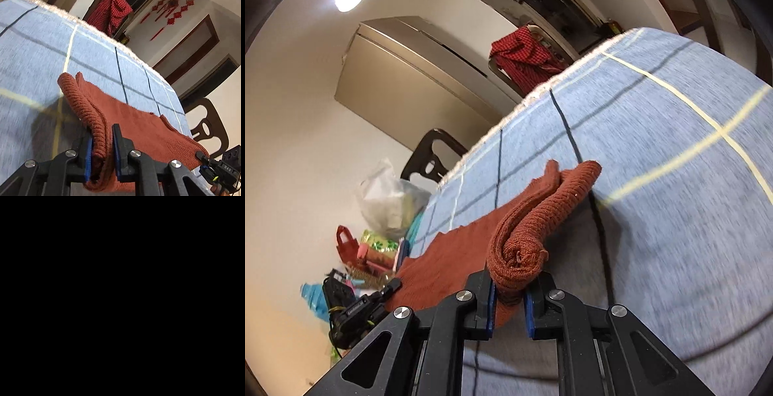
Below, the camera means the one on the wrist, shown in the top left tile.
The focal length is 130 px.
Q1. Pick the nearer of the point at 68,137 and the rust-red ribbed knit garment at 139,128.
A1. the point at 68,137

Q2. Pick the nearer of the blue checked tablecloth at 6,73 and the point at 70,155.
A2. the point at 70,155

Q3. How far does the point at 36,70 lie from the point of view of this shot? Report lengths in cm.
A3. 18.8 centimetres

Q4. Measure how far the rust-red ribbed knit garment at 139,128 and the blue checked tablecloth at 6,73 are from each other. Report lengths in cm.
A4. 25.3 centimetres

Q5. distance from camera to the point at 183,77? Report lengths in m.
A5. 2.986 metres

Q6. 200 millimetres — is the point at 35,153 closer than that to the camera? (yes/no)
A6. yes

